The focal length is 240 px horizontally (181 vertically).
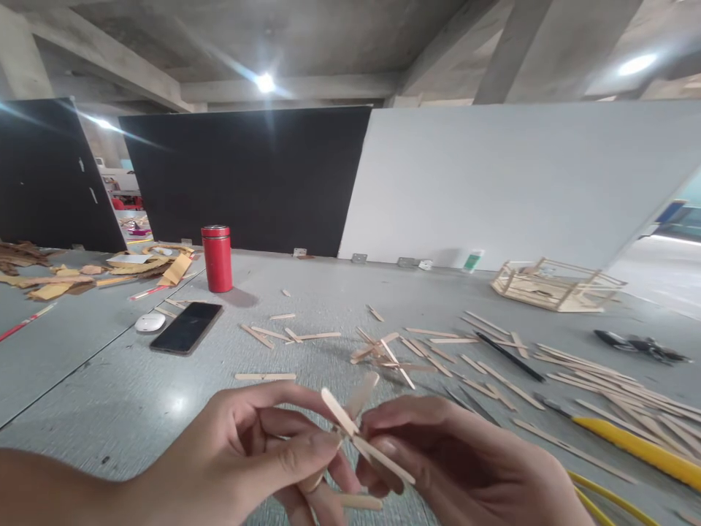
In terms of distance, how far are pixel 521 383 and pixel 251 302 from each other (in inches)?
19.45

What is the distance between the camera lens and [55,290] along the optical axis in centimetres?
37.2

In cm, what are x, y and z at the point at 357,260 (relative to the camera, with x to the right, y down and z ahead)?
(2.1, -1.0, 95.4)

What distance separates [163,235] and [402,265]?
979 mm

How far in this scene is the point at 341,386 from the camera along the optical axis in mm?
373

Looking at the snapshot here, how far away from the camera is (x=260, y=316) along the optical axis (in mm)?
488

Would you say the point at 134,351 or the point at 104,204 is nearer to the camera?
the point at 134,351

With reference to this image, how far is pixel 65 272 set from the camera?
44.8 cm

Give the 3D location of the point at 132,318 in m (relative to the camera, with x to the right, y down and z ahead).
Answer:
(-0.438, 0.159, 0.378)

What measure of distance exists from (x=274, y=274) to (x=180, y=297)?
0.29 metres

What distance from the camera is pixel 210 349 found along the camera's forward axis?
14.33 inches

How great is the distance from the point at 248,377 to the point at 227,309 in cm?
21.4

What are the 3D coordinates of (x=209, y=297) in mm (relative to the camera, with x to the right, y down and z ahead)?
(-334, 117, 510)

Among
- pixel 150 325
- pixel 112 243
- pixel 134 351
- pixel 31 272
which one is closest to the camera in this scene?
pixel 134 351

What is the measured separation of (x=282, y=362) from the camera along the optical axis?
38.2cm

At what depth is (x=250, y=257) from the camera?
81.2cm

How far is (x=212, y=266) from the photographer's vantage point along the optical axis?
0.51 meters

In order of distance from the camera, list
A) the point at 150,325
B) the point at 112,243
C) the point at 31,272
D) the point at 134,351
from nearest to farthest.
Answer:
the point at 134,351 < the point at 150,325 < the point at 31,272 < the point at 112,243

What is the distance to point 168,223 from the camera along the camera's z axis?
2.581 feet

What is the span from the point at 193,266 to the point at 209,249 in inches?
10.45

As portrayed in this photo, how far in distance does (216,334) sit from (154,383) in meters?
0.14

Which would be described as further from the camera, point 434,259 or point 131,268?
point 434,259

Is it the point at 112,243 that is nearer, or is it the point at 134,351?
the point at 134,351
